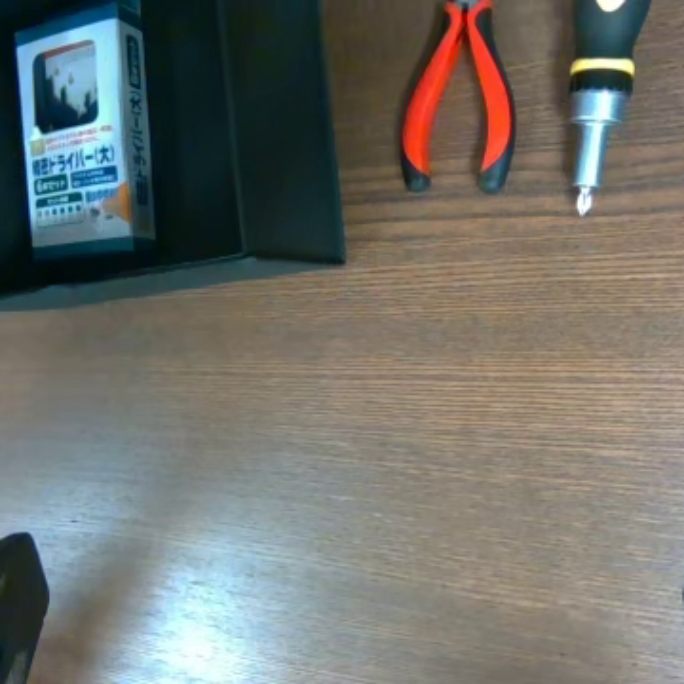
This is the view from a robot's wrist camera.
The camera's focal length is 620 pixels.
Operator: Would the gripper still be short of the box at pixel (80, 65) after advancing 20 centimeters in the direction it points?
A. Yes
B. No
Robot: A
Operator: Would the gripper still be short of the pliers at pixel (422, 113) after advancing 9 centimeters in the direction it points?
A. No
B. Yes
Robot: B
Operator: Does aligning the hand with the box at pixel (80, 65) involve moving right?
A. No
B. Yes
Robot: A
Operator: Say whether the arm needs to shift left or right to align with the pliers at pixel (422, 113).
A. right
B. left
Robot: A
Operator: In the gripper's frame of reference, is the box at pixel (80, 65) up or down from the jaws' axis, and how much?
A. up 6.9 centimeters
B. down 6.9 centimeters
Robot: A
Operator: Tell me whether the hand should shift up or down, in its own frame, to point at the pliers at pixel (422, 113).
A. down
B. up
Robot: B
